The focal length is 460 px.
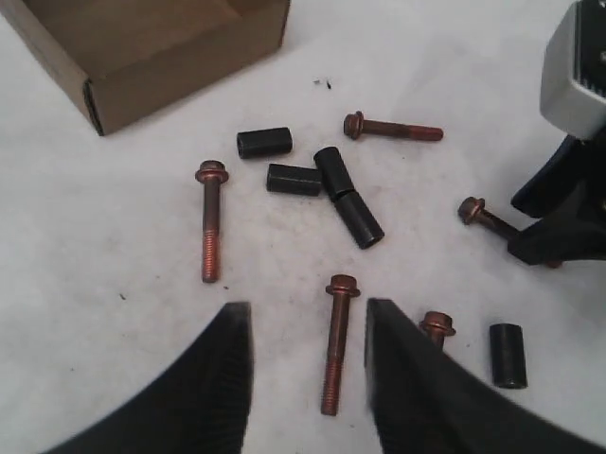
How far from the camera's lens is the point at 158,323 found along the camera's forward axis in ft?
0.80

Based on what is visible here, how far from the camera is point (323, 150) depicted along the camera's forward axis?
0.950 ft

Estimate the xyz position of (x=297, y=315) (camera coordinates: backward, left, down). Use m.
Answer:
(-0.259, -0.001, 0.059)

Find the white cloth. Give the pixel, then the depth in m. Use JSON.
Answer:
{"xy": [124, 247], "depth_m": 0.255}

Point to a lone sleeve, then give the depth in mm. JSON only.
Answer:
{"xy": [507, 355], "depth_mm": 258}

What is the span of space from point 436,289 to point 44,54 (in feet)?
0.86

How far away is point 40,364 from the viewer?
0.23 m

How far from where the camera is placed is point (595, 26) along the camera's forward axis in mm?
203

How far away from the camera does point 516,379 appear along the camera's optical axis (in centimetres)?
25.6

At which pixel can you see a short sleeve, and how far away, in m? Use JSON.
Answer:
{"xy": [264, 143], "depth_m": 0.287}

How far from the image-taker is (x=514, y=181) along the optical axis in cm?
32.8

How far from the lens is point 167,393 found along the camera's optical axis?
7.7 centimetres

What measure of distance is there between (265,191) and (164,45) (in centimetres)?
12.3

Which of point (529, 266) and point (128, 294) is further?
point (529, 266)

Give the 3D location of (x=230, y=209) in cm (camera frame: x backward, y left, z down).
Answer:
(-27.6, 3.9, 0.0)

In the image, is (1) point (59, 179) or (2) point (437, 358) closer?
(2) point (437, 358)

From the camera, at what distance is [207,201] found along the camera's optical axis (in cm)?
26.6

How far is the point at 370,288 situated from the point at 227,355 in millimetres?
194

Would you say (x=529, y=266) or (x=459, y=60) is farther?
(x=459, y=60)

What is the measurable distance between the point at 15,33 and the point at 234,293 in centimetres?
21.2
